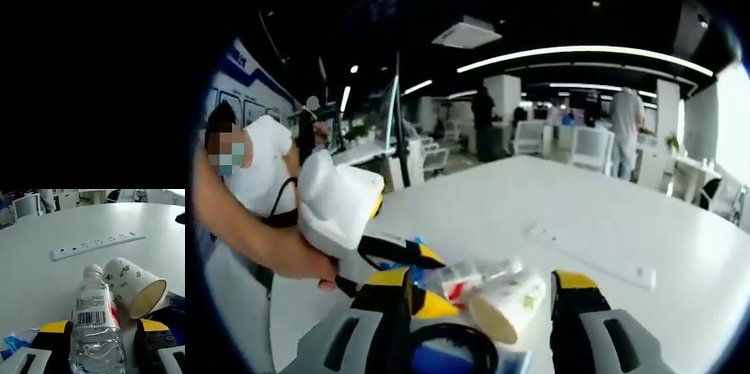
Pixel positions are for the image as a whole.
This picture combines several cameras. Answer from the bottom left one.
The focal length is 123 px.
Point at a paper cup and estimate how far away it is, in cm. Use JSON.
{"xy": [134, 287], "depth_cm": 13.3}
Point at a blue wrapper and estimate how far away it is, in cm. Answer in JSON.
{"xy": [13, 342], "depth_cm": 9.4}
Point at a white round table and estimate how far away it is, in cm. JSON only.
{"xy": [13, 278], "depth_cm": 23.8}
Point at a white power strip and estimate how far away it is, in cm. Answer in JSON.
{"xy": [97, 242], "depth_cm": 34.2}
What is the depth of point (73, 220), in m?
0.521
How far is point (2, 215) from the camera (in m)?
2.983
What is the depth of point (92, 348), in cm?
9.5
